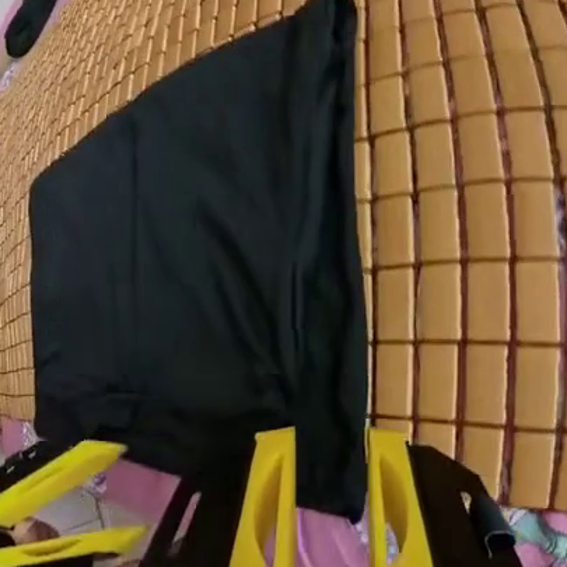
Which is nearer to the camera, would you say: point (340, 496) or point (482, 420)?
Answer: point (482, 420)
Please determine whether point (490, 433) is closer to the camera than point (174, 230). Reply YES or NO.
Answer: YES
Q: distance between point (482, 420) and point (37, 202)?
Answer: 552 millimetres
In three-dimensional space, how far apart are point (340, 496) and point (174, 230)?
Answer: 229 millimetres
